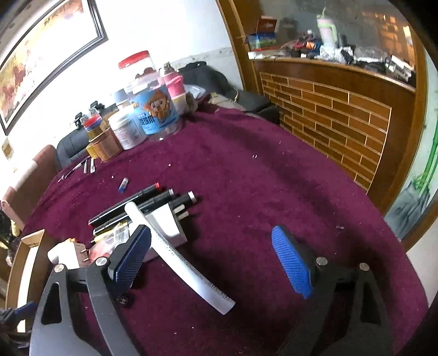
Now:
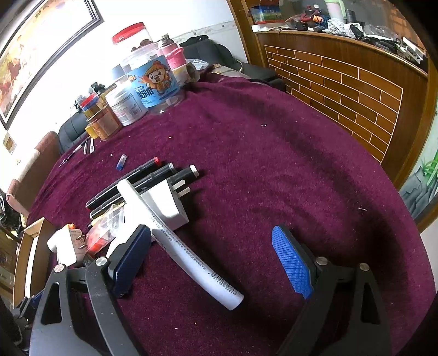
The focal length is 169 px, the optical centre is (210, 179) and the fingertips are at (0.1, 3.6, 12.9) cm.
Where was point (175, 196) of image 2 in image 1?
[175, 218]
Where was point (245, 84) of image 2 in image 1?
[239, 117]
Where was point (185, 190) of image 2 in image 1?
[184, 214]
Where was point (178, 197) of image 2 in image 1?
[178, 220]
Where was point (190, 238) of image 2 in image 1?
[188, 254]
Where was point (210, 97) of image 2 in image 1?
[207, 128]
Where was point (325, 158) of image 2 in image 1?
[307, 185]
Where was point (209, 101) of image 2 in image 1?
[206, 132]
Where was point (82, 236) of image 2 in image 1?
[85, 250]
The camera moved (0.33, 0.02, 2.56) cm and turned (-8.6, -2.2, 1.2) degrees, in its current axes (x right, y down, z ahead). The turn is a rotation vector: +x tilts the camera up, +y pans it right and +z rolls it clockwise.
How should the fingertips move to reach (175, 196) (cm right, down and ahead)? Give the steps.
Same point in image 1: (175, 218)
Lens distortion: small
Corrected for the turn = (175, 218) rotated by (8.6, 2.2, -1.2) degrees = (183, 192)
Shift in x = 183 − 175 = 8 px, too small to triangulate
Estimated depth ≈ 15.4 cm
Right of the camera = (x − centre x) × depth ÷ focal length = (175 − 210) × 15.4 ÷ 169 = -3.2 cm
Down from the camera = (y − centre y) × depth ÷ focal length = (196 − 179) × 15.4 ÷ 169 = 1.5 cm
Offset = (right, down, depth) − fingertips = (-3.2, 1.5, 15.4) − (0.1, 3.6, 12.9) = (-3.3, -2.1, 2.5) cm
Between the fingers? no
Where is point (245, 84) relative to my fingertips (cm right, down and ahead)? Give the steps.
Same point in image 1: (239, 117)
Lens distortion: too large to triangulate
Estimated depth ≈ 26.9 cm
Right of the camera ≈ 6.5 cm
Down from the camera ≈ -17.3 cm
Offset = (right, down, depth) − fingertips = (6.5, -17.3, 26.9) − (0.1, 3.6, 12.9) = (6.4, -20.9, 14.0) cm
Between the fingers? no
